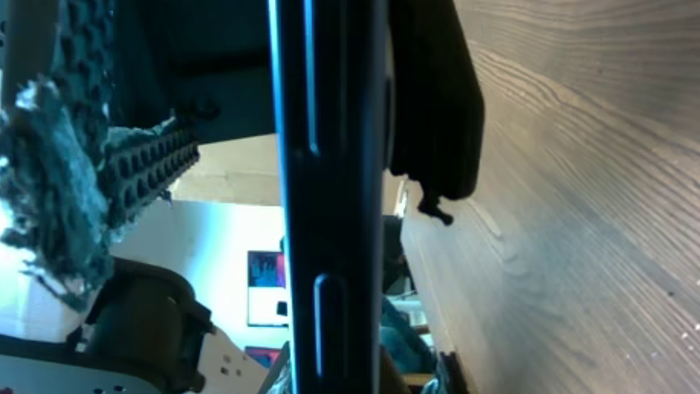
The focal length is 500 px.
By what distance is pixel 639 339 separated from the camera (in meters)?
0.29

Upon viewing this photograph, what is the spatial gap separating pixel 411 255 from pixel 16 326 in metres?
0.66

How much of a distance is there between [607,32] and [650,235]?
14.5 centimetres

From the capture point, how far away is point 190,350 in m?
0.35

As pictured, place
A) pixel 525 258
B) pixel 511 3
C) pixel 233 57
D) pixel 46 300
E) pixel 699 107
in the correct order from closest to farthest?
pixel 233 57 → pixel 699 107 → pixel 46 300 → pixel 525 258 → pixel 511 3

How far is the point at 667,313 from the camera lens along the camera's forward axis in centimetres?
27.1

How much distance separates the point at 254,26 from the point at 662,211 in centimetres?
25.9

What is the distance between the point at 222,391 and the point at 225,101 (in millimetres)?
286

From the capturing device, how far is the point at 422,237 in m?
0.80

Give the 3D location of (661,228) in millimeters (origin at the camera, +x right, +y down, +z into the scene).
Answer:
(177, 18, 279)

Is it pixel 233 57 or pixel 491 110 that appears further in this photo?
pixel 491 110

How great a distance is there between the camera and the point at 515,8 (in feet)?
1.60

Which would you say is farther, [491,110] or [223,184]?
[223,184]

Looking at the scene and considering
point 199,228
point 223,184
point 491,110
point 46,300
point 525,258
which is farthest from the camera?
point 199,228

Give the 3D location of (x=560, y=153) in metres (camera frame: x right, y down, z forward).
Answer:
(0.168, -0.035, 0.394)

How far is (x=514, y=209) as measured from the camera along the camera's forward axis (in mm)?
473

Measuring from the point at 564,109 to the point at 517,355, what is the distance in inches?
8.77

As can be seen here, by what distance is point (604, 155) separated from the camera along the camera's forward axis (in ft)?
1.10

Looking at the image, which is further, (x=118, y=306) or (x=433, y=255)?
(x=433, y=255)

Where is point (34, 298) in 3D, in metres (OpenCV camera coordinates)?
(-0.176, 0.057, 0.277)

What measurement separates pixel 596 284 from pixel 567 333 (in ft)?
0.18

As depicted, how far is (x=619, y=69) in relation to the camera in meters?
0.32

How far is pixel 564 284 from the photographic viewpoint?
14.83 inches
